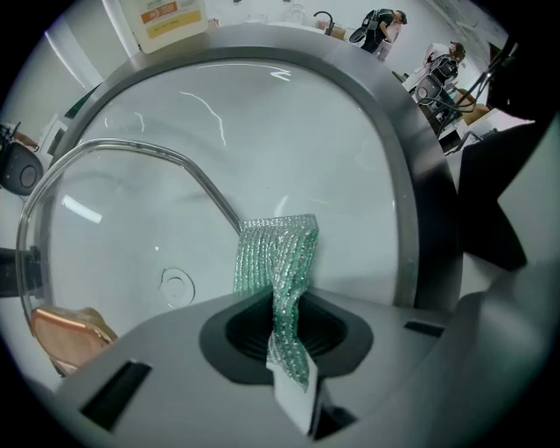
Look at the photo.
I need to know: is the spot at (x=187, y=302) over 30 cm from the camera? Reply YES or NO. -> NO.
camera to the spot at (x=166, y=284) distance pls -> 14.4 cm.
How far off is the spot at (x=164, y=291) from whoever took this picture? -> 14.3 cm.
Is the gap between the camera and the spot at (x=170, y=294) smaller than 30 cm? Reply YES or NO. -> YES.
